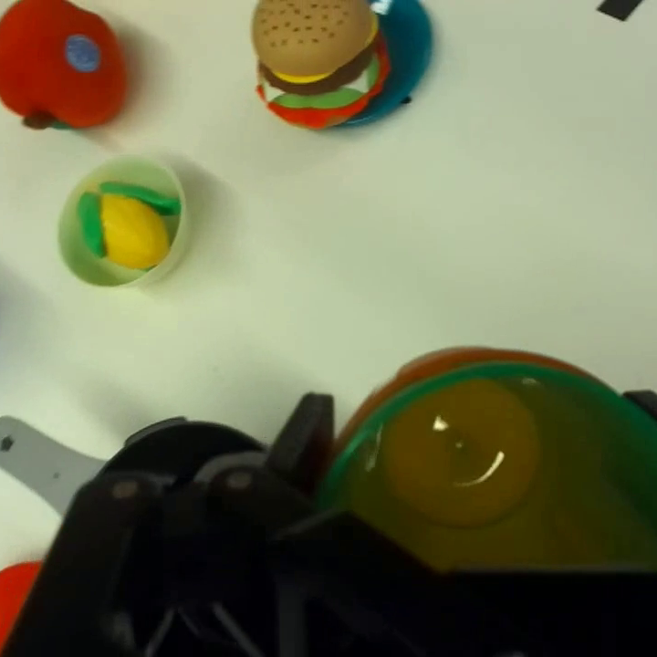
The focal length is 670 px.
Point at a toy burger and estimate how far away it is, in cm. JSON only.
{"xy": [320, 46], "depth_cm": 34.0}
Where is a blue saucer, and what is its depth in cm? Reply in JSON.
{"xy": [405, 53], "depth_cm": 39.2}
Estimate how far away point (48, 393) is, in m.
0.418
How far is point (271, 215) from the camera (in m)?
0.403
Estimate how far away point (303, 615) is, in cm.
10.2
